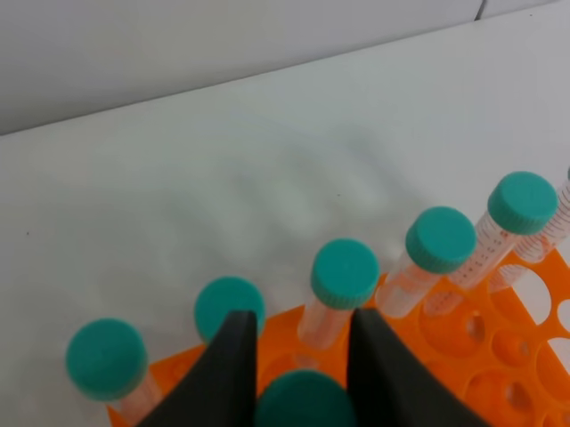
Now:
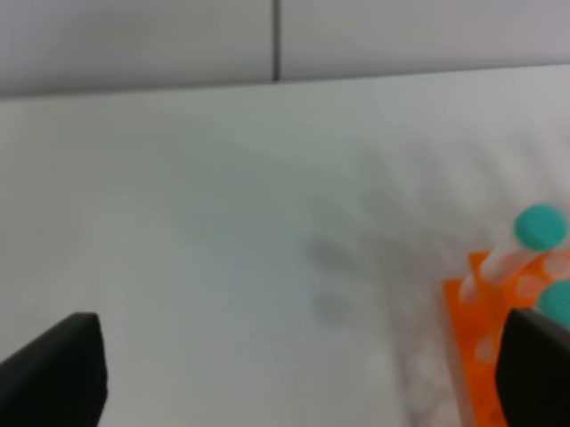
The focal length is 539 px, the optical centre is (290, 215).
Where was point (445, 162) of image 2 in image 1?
[151, 218]
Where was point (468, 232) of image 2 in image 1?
[180, 311]
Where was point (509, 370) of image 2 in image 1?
on the gripper
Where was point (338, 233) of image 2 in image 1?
out of view
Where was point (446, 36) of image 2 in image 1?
[127, 55]
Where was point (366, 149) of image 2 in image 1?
[38, 223]
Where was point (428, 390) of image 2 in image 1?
out of view
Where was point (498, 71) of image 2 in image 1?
[216, 89]
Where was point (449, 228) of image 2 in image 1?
[153, 311]
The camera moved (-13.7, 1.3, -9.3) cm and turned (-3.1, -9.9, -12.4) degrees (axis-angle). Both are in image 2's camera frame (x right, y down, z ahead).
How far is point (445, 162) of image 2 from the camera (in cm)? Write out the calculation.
Match in image 1: (151, 218)
Lens distortion: small
Without the rotation = (151, 218) rotated by (3.1, 9.9, 12.4) degrees = (252, 170)
Shift in x = 252 - 445 = -193 px
Pixels from centre = 252 - 290 = -38 px
Depth = (focal length * move right - pixels from centre * move ahead) / shift = (539 * (-13.7) - (-38) * (-9.3)) / (-193) = (-7384.3 - 353.4) / (-193) = -7737.7 / (-193) = 40.1 cm
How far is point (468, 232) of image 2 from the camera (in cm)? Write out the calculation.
Match in image 1: (180, 311)
Lens distortion: small
Without the rotation = (180, 311) rotated by (3.1, 9.9, 12.4) degrees = (260, 264)
Shift in x = 260 - 468 = -208 px
Pixels from centre = 260 - 290 = -30 px
Depth = (focal length * move right - pixels from centre * move ahead) / shift = (539 * (-13.7) - (-30) * (-9.3)) / (-208) = (-7384.3 - 279) / (-208) = -7663.3 / (-208) = 36.8 cm
